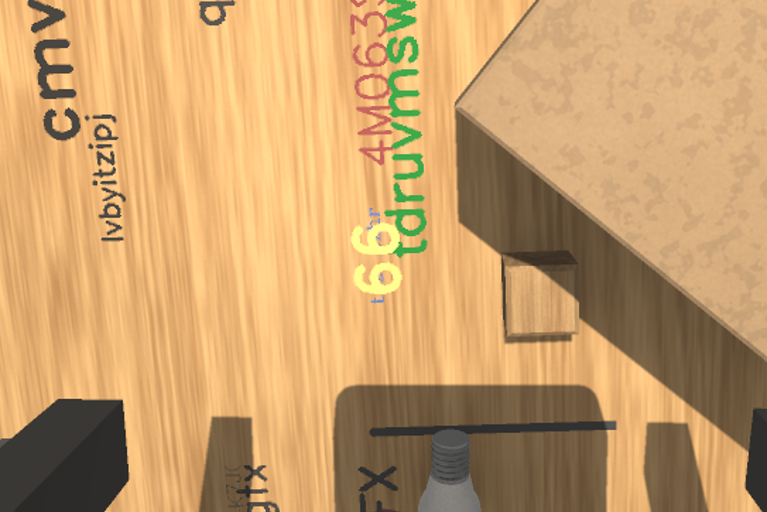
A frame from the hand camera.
Distance from the fingertips to the cube located at (540, 293): 81 millimetres.
The box located at (723, 122) lies to the gripper's right.
Depth aside, aligning with the bulb needs a move of 3 millimetres right and 61 millimetres down.
